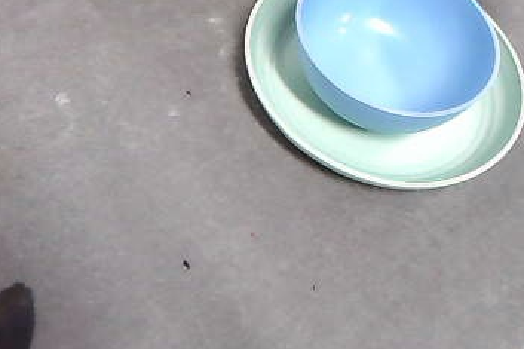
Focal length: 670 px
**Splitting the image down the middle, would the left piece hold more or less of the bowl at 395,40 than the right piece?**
Less

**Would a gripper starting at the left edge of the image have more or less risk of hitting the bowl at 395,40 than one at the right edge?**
Less

